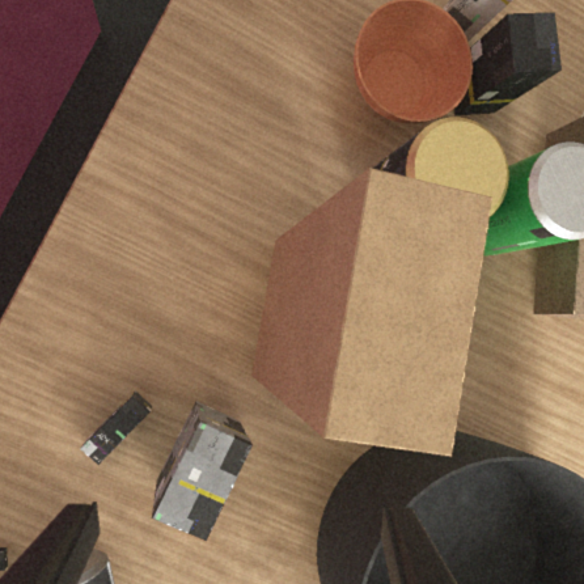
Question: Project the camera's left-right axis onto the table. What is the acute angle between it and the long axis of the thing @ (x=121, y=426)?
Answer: 46 degrees

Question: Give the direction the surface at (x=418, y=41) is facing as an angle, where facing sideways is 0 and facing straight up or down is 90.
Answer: 31 degrees

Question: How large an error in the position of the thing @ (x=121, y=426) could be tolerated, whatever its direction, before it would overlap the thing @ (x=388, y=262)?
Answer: 80 mm

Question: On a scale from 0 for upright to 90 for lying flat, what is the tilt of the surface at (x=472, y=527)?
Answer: 90 degrees

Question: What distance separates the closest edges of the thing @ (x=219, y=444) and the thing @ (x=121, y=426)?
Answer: 29 mm

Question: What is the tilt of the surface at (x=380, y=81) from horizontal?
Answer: 0 degrees

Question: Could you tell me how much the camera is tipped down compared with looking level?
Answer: 79 degrees

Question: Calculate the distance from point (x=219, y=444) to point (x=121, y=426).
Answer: 88 mm

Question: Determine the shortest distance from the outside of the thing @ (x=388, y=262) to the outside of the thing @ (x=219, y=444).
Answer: 36 mm

